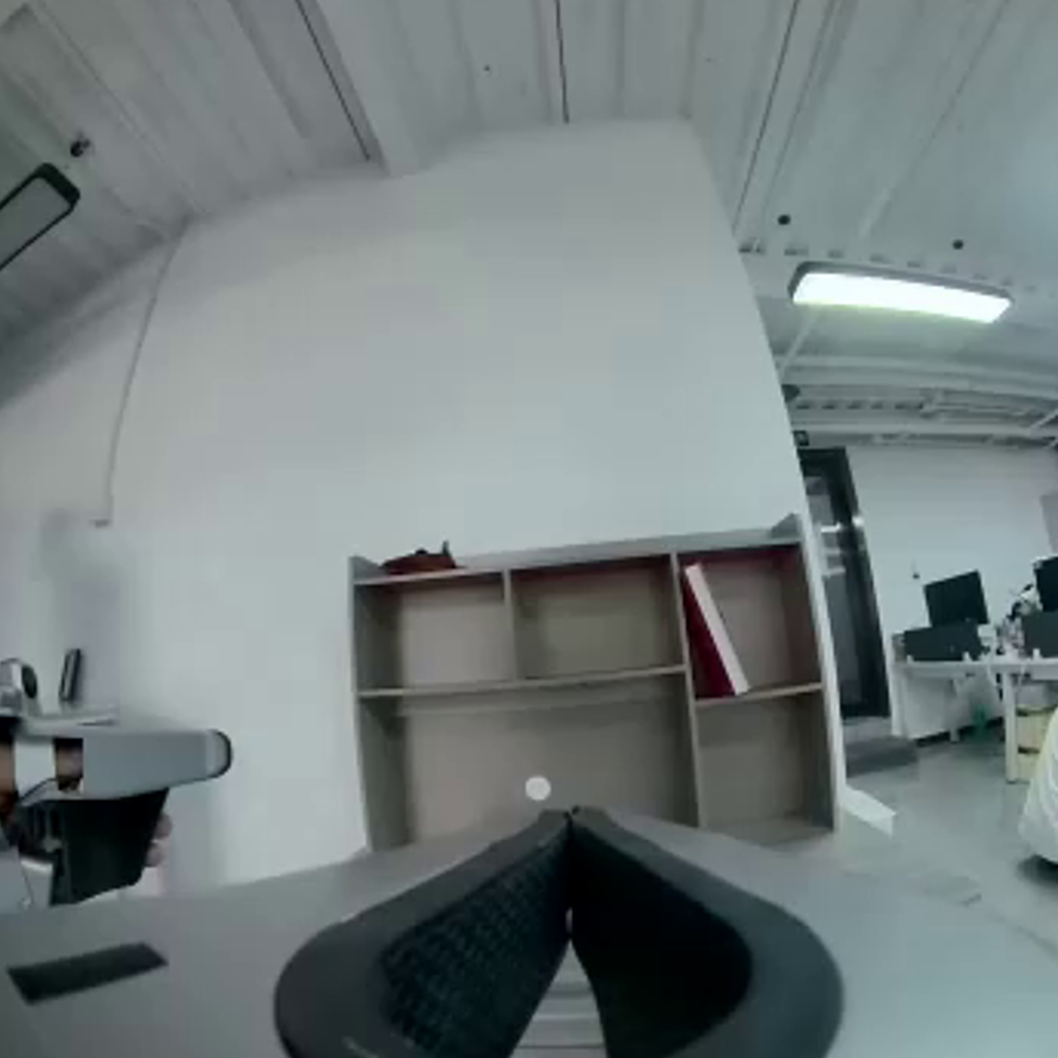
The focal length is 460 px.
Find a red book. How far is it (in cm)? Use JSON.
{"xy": [711, 625], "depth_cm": 77.6}
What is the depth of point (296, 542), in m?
1.03
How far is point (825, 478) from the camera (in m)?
3.90
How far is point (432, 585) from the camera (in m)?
0.93
